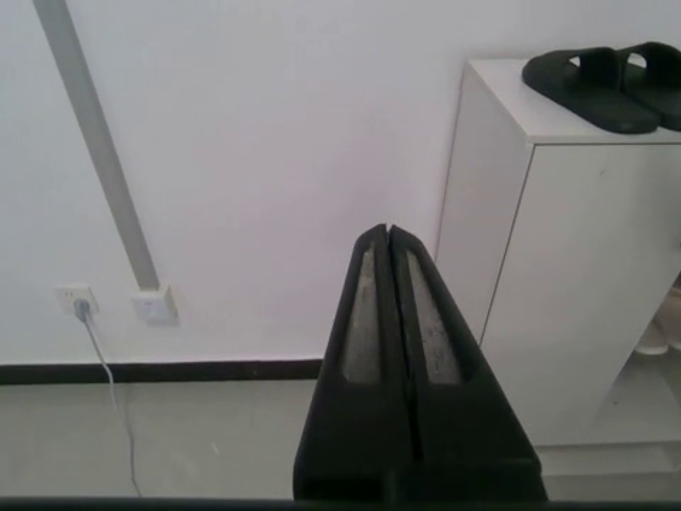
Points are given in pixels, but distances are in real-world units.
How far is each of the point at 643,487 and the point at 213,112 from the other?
0.95m

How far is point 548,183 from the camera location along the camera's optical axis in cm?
40.4

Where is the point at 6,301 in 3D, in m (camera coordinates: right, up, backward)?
(-0.567, -0.078, -0.773)

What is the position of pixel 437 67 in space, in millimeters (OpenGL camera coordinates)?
(122, 238, -579)

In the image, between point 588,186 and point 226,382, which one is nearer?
point 588,186

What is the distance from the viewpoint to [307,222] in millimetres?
704

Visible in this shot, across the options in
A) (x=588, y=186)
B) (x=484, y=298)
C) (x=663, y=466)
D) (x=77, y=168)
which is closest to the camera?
(x=588, y=186)

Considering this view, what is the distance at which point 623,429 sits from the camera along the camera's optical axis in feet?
2.43

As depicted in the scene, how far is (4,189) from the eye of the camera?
64.7 cm

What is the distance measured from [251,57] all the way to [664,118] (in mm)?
444

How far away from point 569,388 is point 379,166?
0.41 meters

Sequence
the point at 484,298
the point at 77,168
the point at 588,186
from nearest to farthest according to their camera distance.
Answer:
the point at 588,186, the point at 484,298, the point at 77,168

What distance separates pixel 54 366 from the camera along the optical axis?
0.86 metres

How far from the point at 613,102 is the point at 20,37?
64.2 cm

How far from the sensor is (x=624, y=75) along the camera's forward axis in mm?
459

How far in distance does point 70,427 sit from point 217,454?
0.28 meters

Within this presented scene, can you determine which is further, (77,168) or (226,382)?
(226,382)

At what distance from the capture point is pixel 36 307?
781 millimetres

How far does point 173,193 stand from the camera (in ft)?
2.18

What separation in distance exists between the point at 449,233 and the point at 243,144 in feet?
1.04

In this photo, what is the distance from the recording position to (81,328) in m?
0.81

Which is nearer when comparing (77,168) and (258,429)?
(77,168)

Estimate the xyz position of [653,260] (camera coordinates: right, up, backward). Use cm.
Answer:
(33.1, -0.5, -47.3)
